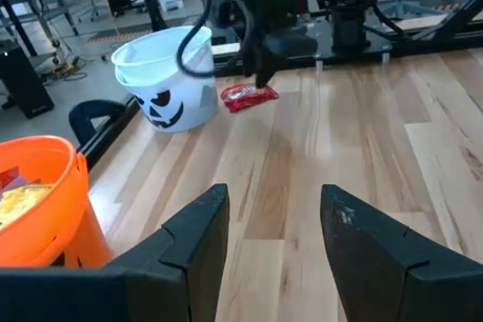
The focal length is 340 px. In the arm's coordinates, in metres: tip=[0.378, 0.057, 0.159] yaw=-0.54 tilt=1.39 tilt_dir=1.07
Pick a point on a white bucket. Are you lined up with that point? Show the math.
White bucket: pixel (176, 96)
Where the gripper would land if lowered vertically: below the image
Gap right in the image ≈ -0.128 m
Gap up in the image ≈ 0.343 m
Image right, in the arm's axes = (cos(yaw), sin(yaw)) = (cos(-0.54), sin(-0.54)) = (0.858, -0.514)
Image up, in the arm's axes = (-sin(yaw), cos(yaw)) = (0.514, 0.858)
Move = gap right * image right + gap up * image up = -0.128 * (0.858, -0.514) + 0.343 * (0.514, 0.858) = (0.066, 0.360) m
New position = tip + move = (0.378, 0.057) + (0.066, 0.360) = (0.444, 0.417) m
Distance to move = sqrt(0.066^2 + 0.360^2) = 0.366 m
Lined up (within 0.02 m)? 0.366 >= 0.02, so no
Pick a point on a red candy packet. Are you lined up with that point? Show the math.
Red candy packet: pixel (241, 97)
Where the gripper would land if lowered vertically: below the image
Gap right in the image ≈ -0.050 m
Gap up in the image ≈ 0.412 m
Image right, in the arm's axes = (cos(yaw), sin(yaw)) = (cos(-0.54), sin(-0.54)) = (0.858, -0.514)
Image up, in the arm's axes = (-sin(yaw), cos(yaw)) = (0.514, 0.858)
Move = gap right * image right + gap up * image up = -0.050 * (0.858, -0.514) + 0.412 * (0.514, 0.858) = (0.169, 0.379) m
New position = tip + move = (0.378, 0.057) + (0.169, 0.379) = (0.547, 0.436) m
Distance to move = sqrt(0.169^2 + 0.379^2) = 0.415 m
Lined up (within 0.02 m)? 0.415 >= 0.02, so no
